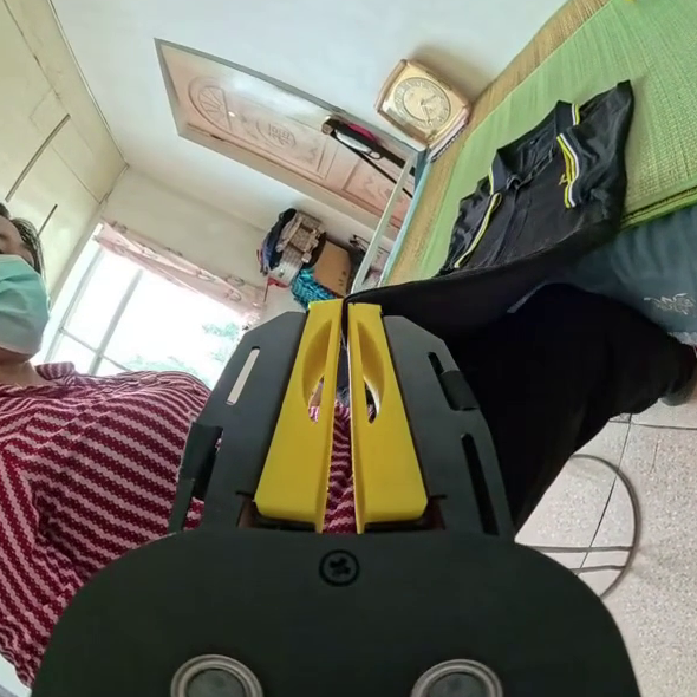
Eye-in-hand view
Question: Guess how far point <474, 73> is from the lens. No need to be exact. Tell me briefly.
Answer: Somewhere near 864mm.

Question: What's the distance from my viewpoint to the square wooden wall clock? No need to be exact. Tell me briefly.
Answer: 1044mm.

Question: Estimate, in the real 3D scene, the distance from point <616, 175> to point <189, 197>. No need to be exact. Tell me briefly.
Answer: About 3369mm, straight-line.

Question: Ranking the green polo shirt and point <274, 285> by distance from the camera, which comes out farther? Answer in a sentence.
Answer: I'd need a view that shows the green polo shirt, and this one doesn't.

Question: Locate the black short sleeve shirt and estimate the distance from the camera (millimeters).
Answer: <544, 191>, 444mm

